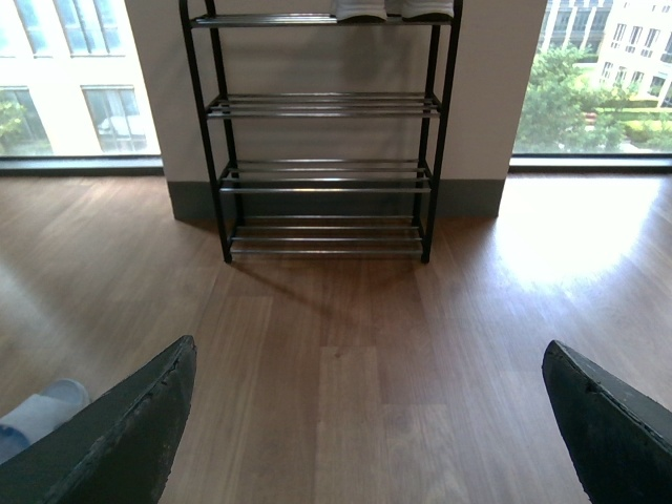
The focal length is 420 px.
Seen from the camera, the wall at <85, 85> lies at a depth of 134 centimeters.
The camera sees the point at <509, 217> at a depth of 125 centimeters.
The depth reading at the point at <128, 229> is 120 centimeters.
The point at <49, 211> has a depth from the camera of 130 centimeters.
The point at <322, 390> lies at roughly 73 centimeters from the camera.
